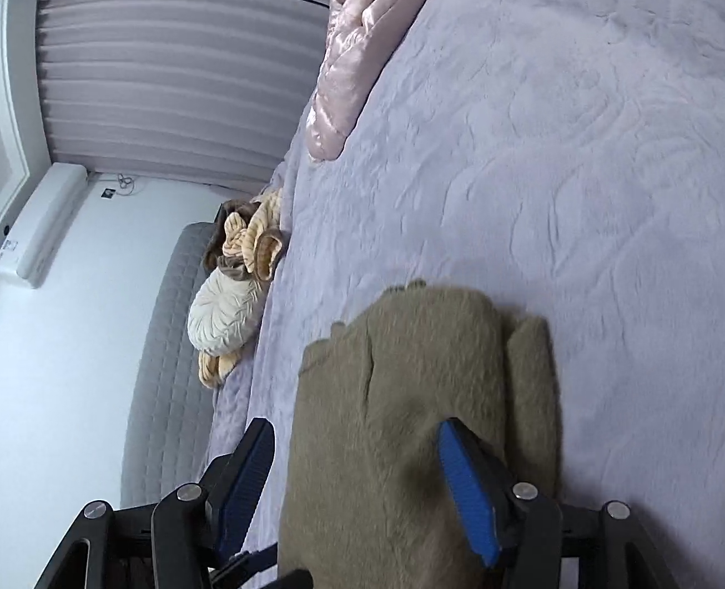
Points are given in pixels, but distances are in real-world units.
### If I drew a straight line from the spot at pixel (243, 455) to the spot at pixel (149, 165), how long would it be? Reply in plain English.
My estimate is 2.507 meters.

### If I drew a straight line from the spot at pixel (371, 287) to the spot at pixel (424, 137), how long would it be? Reply in plain English.
My estimate is 0.121 meters.

### If I drew a straight line from the spot at pixel (370, 85) to the spot at pixel (219, 77), how long would it be? Reply in plain English.
My estimate is 1.465 meters.

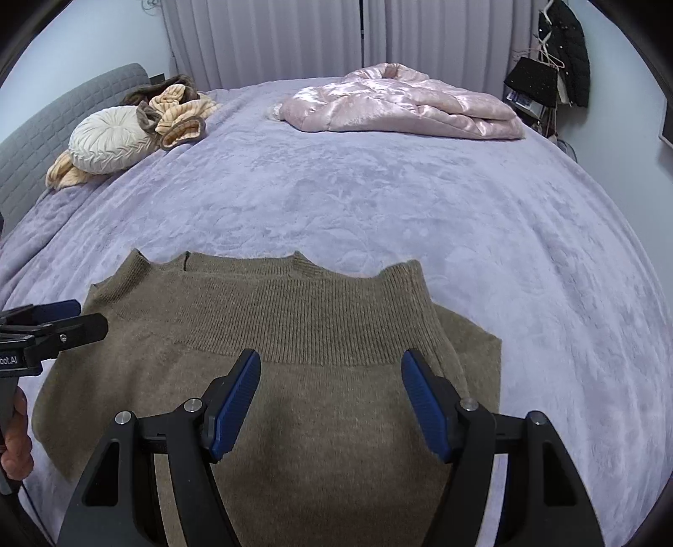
### If I drew a straight line from the spot at pixel (194, 225) to the spot at pixel (173, 401), how long would it be? Reply in plain English.
My estimate is 0.227 meters.

### If I drew a straight line from the spot at pixel (211, 373) to the spot at pixel (386, 505), how long would it be? Reply in plain English.
My estimate is 0.154 meters.

### If I drew a straight line from the spot at pixel (452, 397) to the spot at pixel (282, 222), how long would it be? Reply in plain English.
My estimate is 0.250 meters.

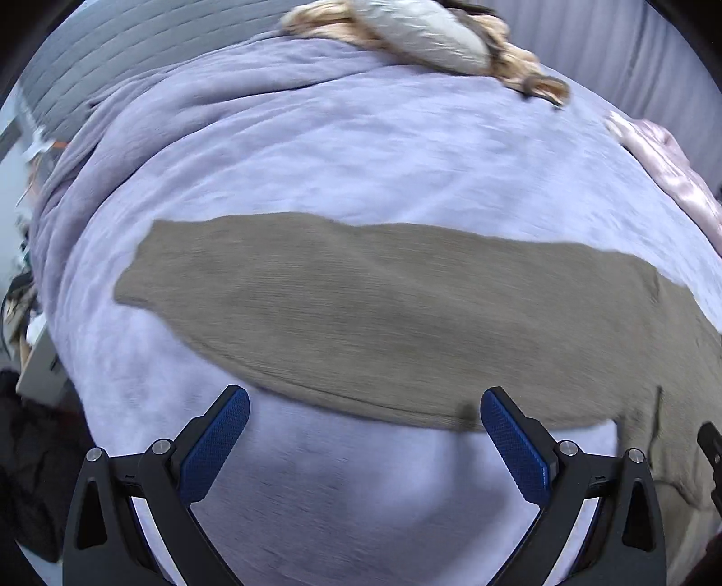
### If I drew a straight line from the spot at pixel (195, 511) to the spot at pixel (353, 312), how long would it be? Reply in plain English.
My estimate is 0.143 meters.

### If I drew a straight line from the spot at pixel (360, 368) to the spot at pixel (374, 77), how long would it be? Reply in plain English.
My estimate is 0.533 meters.

### If I drew a straight line from the spot at pixel (590, 418) to the spot at pixel (320, 348), how long would it be? Reply in plain English.
My estimate is 0.169 meters.

